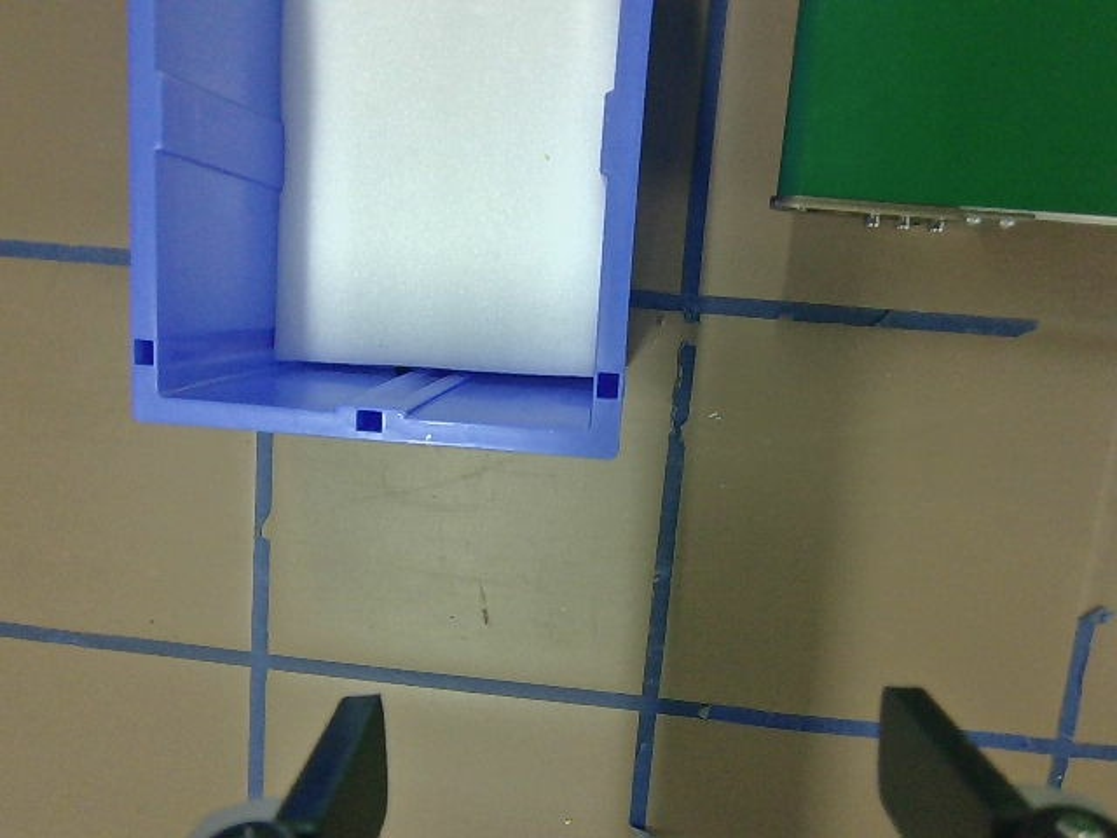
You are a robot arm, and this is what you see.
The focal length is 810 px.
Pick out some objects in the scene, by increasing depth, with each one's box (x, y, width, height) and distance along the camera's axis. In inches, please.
1. blue plastic bin: [129, 0, 524, 457], 13.9 in
2. white foam sheet: [276, 0, 344, 375], 16.3 in

